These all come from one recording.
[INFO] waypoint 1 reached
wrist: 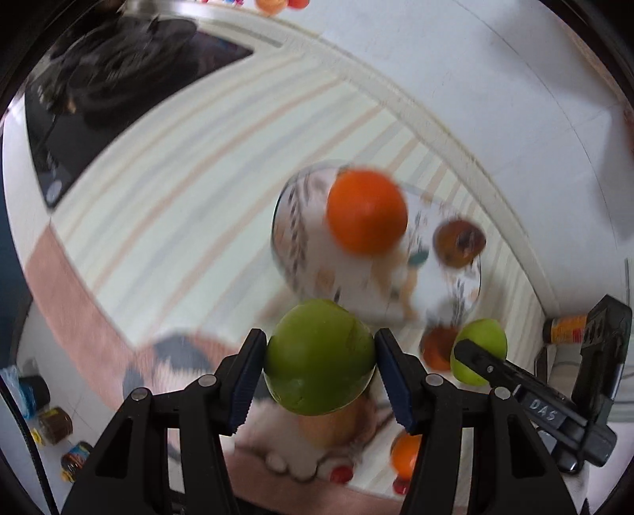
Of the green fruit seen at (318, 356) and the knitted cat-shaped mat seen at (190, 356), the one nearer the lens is the green fruit.
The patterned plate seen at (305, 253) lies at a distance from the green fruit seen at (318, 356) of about 0.152m.
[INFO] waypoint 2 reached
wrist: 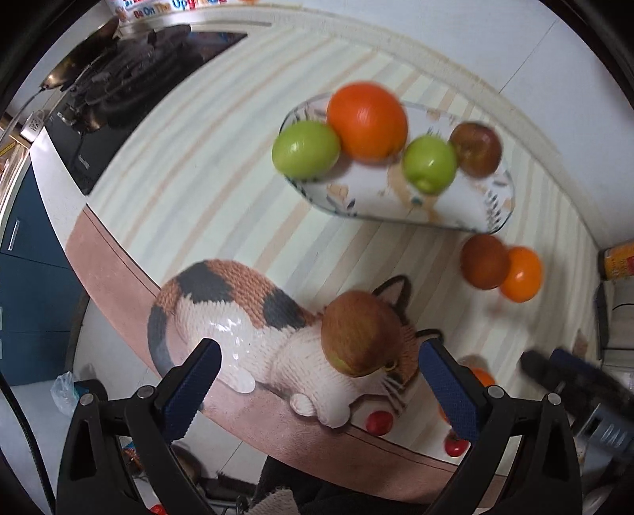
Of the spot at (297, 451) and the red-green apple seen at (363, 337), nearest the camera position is the red-green apple seen at (363, 337).
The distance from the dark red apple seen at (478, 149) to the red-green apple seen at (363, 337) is 0.218m.
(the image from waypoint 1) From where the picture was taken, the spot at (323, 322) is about 0.104m away.
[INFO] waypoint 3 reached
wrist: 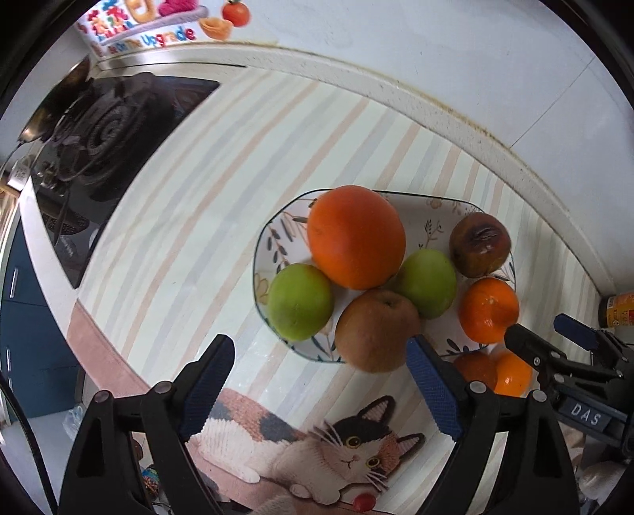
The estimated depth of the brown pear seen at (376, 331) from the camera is 0.156m.
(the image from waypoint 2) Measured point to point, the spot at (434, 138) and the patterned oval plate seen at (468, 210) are 0.090m apart.
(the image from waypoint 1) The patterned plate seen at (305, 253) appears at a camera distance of 0.240m.
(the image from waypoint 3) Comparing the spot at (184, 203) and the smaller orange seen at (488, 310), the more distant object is the spot at (184, 203).
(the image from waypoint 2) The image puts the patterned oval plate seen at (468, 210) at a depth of 0.228m.
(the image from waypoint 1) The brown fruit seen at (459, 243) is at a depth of 0.240m.
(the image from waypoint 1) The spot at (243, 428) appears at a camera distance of 0.201m.
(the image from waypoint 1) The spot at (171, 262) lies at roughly 0.210m from the camera.
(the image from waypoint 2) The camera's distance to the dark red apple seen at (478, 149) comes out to 0.188m.
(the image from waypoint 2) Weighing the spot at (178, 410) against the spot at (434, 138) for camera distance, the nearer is the spot at (178, 410).
